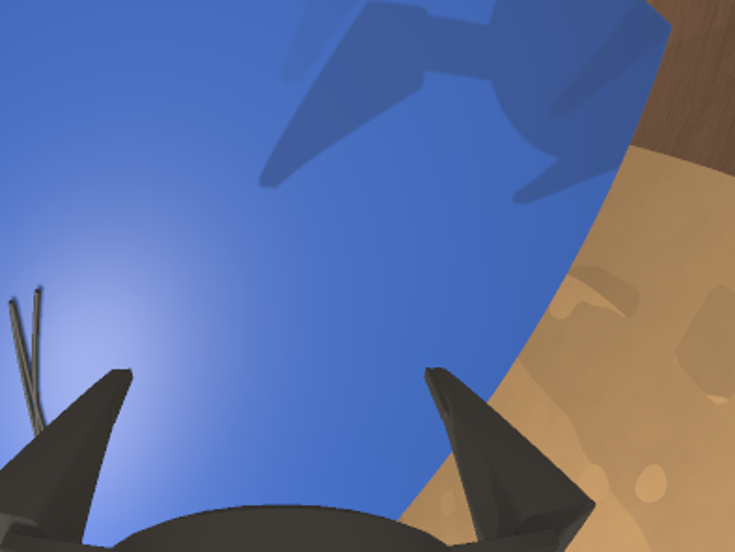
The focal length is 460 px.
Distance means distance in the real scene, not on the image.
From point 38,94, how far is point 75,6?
0.150 feet

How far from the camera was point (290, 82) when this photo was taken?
7.36 inches

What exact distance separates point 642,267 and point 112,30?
55.4 cm

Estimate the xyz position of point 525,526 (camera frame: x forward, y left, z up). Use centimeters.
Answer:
(9.3, -3.9, -5.7)

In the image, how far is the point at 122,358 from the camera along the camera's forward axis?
0.223 meters

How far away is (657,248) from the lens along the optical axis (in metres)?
0.471

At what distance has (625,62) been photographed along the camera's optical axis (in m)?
0.204

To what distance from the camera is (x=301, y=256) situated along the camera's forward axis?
21.8 cm

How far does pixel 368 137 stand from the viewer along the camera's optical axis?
0.202 m

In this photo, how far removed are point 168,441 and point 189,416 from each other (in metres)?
0.026

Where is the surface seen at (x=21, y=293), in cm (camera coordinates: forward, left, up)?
(19.8, 18.6, -0.7)

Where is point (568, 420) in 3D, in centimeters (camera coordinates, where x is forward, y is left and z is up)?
(51.5, -25.3, -17.1)

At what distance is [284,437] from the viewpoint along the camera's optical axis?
0.259 metres

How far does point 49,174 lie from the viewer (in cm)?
18.0

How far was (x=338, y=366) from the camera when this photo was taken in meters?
0.245
